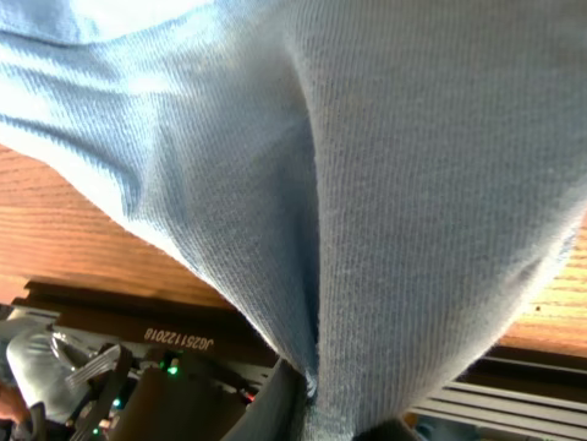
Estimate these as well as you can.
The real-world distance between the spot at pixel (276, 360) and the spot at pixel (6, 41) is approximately 15.7 centimeters.
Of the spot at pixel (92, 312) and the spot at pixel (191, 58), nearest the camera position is the spot at pixel (191, 58).
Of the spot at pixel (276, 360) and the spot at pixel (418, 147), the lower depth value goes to the spot at pixel (418, 147).
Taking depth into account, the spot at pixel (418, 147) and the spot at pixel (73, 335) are 27.4 centimeters apart.
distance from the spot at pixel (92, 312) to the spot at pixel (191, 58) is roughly 20.9 centimeters
